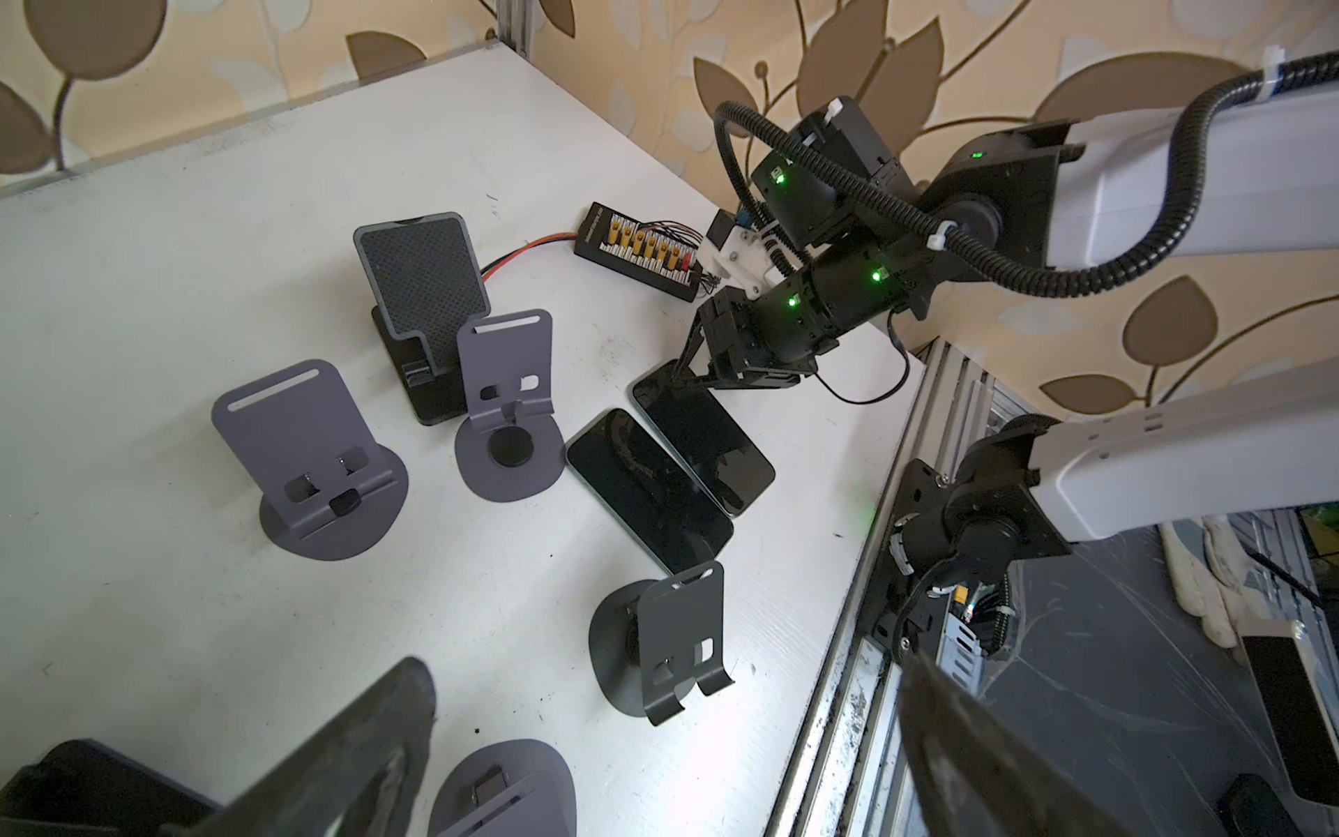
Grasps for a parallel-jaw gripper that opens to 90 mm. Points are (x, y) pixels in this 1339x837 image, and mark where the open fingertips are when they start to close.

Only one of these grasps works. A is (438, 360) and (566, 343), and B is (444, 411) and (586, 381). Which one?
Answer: A

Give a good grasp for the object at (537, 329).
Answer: [[432, 370], [572, 344]]

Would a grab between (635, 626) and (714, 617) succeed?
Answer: No

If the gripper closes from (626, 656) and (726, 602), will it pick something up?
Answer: Yes

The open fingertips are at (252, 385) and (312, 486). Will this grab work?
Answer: Yes

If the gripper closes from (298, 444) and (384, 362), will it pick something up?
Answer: No

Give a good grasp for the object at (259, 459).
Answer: [[204, 468], [340, 364]]

